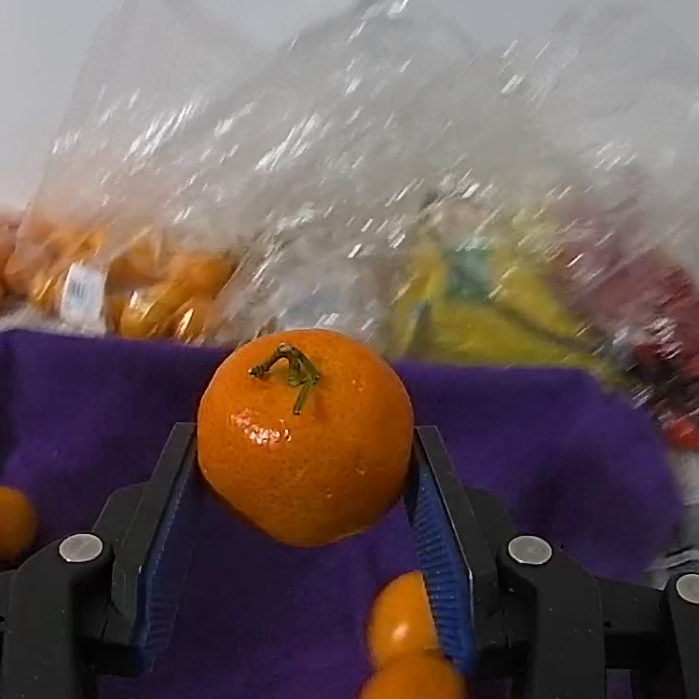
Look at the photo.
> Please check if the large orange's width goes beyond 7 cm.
No
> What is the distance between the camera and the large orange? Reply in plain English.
Estimated at 9.8 cm.
